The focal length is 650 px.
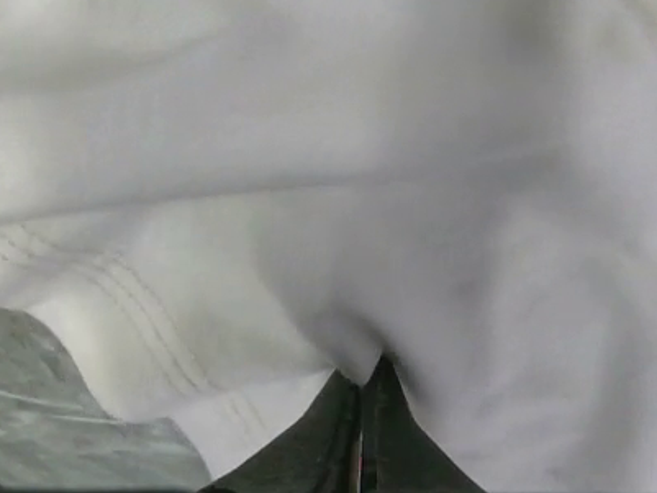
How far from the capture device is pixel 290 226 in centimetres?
12.2

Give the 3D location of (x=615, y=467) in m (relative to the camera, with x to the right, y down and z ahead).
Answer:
(0.074, 0.057, 0.157)

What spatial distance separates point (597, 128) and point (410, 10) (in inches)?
1.39

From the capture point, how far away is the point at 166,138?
10.8 cm

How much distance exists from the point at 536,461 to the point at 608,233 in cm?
7.7

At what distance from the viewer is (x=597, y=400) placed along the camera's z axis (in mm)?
144

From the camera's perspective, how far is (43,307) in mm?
142

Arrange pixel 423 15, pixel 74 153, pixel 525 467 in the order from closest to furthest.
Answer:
pixel 423 15
pixel 74 153
pixel 525 467

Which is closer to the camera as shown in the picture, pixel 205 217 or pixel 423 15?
pixel 423 15

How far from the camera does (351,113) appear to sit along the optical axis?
4.01 inches

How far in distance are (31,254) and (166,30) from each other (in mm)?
59

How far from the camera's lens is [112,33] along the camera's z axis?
3.91 inches

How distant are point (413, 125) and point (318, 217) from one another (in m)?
0.027

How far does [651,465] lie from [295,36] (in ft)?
0.441

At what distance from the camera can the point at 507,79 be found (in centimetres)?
9.7

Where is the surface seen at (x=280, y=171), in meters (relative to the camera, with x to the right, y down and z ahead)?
(-0.008, -0.012, 0.111)

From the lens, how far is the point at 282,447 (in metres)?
0.092

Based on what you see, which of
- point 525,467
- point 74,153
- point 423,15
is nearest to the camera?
point 423,15

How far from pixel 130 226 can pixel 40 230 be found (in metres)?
0.017

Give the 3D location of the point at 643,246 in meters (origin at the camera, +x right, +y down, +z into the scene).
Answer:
(0.058, 0.000, 0.115)

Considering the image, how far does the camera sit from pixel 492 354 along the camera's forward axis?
5.42 inches

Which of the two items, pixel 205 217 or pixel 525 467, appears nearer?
pixel 205 217

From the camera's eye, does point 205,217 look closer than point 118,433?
Yes
